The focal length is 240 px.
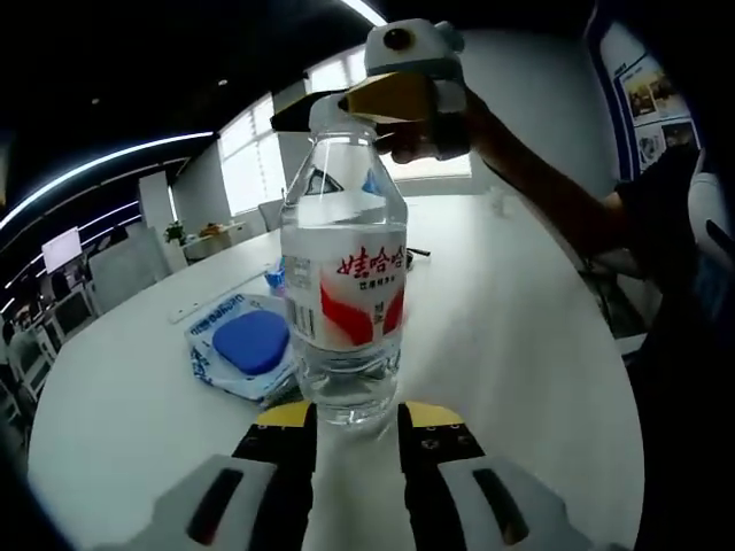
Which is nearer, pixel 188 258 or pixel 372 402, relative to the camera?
pixel 372 402

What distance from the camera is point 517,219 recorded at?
628 millimetres

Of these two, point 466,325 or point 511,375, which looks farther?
point 466,325

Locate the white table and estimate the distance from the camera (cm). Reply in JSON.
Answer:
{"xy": [516, 343], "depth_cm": 17.8}

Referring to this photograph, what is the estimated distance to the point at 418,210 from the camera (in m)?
0.966

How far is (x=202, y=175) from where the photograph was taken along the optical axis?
4204 mm

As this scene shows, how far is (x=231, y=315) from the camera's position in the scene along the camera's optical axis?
27.6cm

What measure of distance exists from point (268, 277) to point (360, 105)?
1.076 ft

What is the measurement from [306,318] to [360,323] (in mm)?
23

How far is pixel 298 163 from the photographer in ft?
9.566

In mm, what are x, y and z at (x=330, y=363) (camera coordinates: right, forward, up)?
(-15, 105, -32)

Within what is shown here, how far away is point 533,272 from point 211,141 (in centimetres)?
576.7

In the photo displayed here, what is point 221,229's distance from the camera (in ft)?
9.960

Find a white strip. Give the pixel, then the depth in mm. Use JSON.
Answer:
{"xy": [201, 301], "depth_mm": 395}

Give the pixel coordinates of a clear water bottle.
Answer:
(346, 299)

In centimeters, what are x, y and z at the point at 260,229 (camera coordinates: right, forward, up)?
(-176.0, 377.0, 105.4)

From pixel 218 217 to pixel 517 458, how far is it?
567.2 cm

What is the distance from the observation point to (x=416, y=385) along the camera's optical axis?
0.536 feet

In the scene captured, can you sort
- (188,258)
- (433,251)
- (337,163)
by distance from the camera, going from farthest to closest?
(188,258), (433,251), (337,163)

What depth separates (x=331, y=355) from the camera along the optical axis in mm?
103
